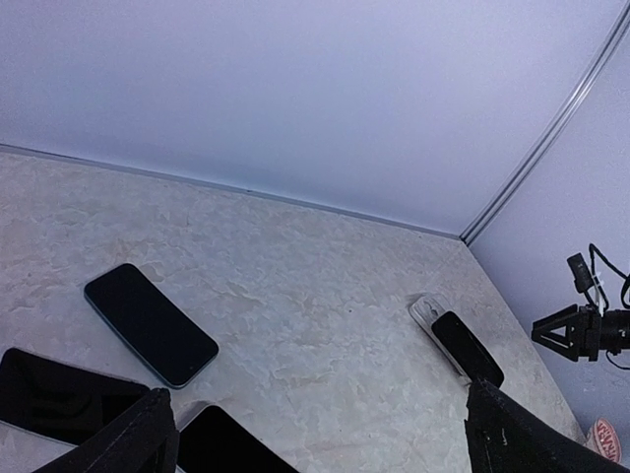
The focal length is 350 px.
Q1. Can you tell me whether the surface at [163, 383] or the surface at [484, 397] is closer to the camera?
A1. the surface at [484, 397]

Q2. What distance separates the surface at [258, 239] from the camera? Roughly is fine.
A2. around 50 cm

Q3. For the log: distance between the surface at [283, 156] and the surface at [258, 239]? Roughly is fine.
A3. around 17 cm

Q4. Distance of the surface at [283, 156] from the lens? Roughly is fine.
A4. around 59 cm

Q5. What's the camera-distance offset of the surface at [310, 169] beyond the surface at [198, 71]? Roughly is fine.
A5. around 19 cm

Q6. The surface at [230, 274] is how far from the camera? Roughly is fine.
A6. around 43 cm

